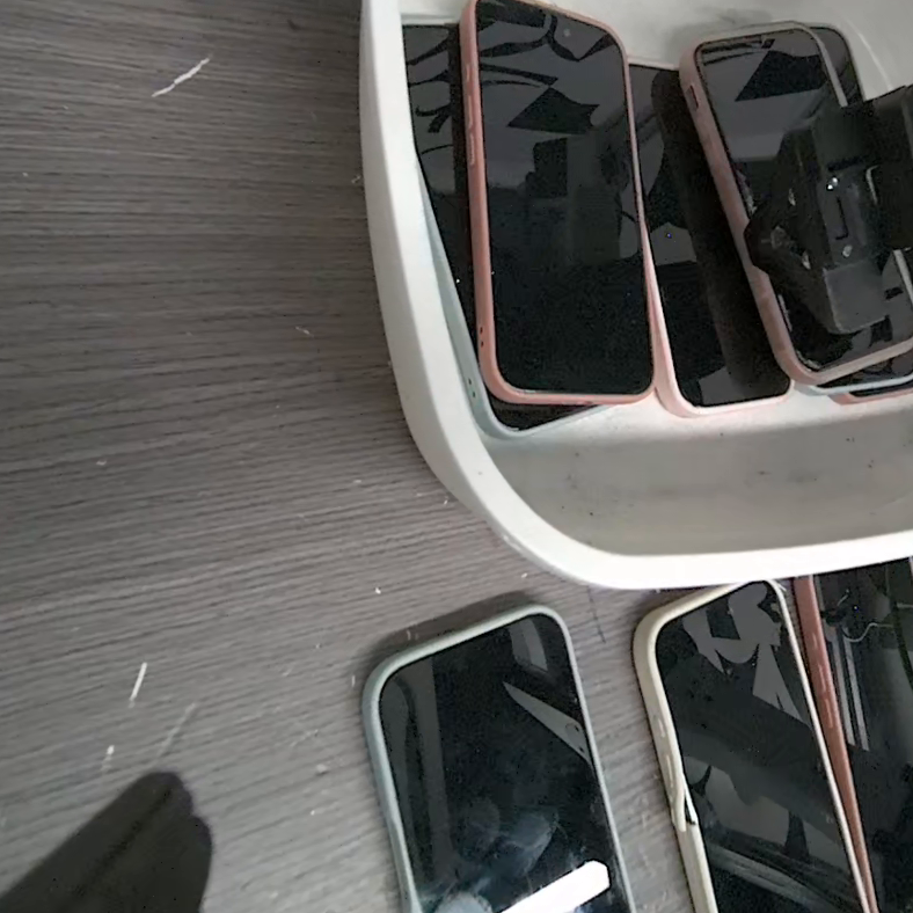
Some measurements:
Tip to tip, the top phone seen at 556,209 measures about 14.9 cm.
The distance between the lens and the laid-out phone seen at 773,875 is 29.6 cm.
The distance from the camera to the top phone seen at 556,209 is 29.2 cm.
